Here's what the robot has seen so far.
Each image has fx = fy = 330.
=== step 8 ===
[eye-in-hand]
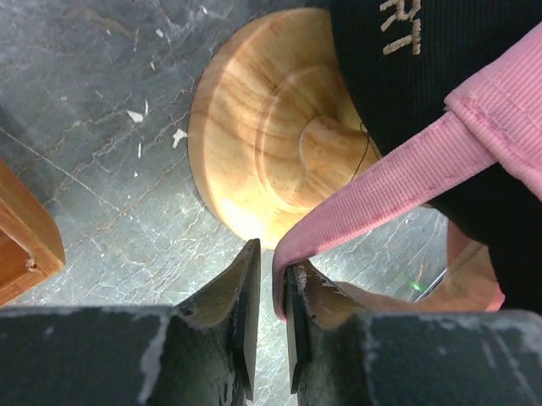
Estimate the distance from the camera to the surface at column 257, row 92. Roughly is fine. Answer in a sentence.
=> The distance between the lens and the surface at column 257, row 92 is 18 cm.
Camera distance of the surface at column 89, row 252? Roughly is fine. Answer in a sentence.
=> From the lens, the surface at column 89, row 252 is about 17 cm away.
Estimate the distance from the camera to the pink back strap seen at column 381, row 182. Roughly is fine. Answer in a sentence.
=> Looking through the camera, the pink back strap seen at column 381, row 182 is about 10 cm away.
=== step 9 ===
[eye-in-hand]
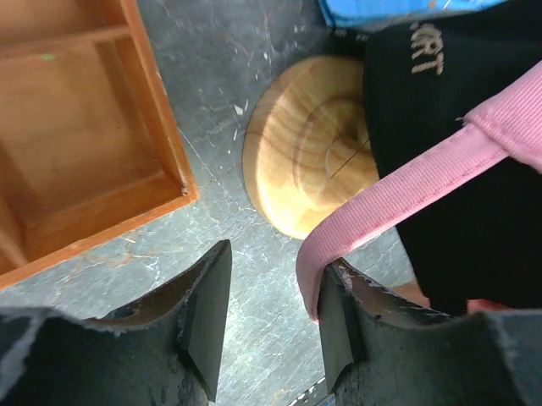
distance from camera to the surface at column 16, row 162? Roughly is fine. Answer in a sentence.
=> Along the camera's viewing axis, the surface at column 16, row 162 is 17 cm out.
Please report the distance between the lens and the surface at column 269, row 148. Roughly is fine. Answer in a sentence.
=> As far as I can tell, the surface at column 269, row 148 is 24 cm from the camera.
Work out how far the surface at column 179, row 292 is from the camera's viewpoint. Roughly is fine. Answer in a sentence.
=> From where the picture was taken, the surface at column 179, row 292 is about 9 cm away.
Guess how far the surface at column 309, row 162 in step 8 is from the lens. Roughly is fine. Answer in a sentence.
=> The range from the camera to the surface at column 309, row 162 in step 8 is 21 cm.
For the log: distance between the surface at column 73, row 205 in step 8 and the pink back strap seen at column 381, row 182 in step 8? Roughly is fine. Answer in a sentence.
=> The Euclidean distance from the surface at column 73, row 205 in step 8 to the pink back strap seen at column 381, row 182 in step 8 measures 15 cm.
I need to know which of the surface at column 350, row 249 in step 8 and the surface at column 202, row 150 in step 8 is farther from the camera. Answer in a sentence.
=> Of the surface at column 350, row 249 in step 8 and the surface at column 202, row 150 in step 8, the more remote from the camera is the surface at column 350, row 249 in step 8.
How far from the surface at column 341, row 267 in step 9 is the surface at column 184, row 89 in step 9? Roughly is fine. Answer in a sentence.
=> The estimated distance from the surface at column 341, row 267 in step 9 to the surface at column 184, row 89 in step 9 is 16 cm.
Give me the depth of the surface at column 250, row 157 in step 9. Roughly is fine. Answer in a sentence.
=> The camera is separated from the surface at column 250, row 157 in step 9 by 24 cm.
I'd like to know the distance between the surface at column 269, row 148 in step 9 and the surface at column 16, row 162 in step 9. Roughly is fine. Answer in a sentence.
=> As the crow flies, the surface at column 269, row 148 in step 9 to the surface at column 16, row 162 in step 9 is 15 cm.
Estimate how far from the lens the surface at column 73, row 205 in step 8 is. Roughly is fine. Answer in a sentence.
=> The camera sees the surface at column 73, row 205 in step 8 at a depth of 16 cm.
